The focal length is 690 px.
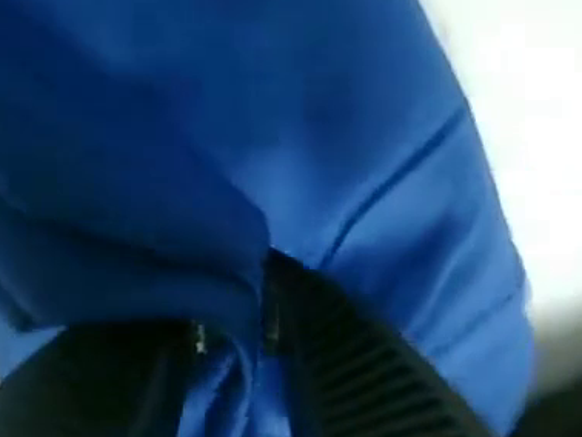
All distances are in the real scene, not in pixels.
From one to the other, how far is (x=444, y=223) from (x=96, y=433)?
8.8 centimetres

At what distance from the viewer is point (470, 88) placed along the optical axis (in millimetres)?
151

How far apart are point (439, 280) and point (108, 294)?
7.1 cm

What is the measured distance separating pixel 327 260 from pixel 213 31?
0.051 metres

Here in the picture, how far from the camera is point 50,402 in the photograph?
9.1 cm

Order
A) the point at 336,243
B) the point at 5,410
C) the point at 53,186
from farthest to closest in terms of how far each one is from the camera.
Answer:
1. the point at 336,243
2. the point at 53,186
3. the point at 5,410

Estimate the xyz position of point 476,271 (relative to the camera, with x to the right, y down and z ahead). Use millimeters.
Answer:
(41, 12, 155)

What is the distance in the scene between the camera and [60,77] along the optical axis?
0.399ft

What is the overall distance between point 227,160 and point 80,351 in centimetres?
4.7

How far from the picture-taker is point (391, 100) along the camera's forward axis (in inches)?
5.40

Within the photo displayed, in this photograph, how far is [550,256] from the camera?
0.558 ft

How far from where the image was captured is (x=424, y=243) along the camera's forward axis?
5.86 inches

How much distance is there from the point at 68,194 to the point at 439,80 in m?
0.075

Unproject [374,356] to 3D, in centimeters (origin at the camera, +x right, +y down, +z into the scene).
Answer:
(1.2, 2.0, 10.3)

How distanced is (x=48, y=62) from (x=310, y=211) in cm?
5.7

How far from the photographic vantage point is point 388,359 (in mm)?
102

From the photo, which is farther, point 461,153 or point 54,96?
point 461,153

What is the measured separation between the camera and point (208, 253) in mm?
125

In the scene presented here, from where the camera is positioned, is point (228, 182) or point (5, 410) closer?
point (5, 410)

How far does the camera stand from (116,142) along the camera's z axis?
12.5 centimetres

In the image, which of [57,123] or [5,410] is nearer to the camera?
[5,410]

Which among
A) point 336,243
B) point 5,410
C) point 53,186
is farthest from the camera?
point 336,243

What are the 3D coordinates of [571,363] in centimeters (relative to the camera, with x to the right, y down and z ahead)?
(7.1, 3.7, 18.3)
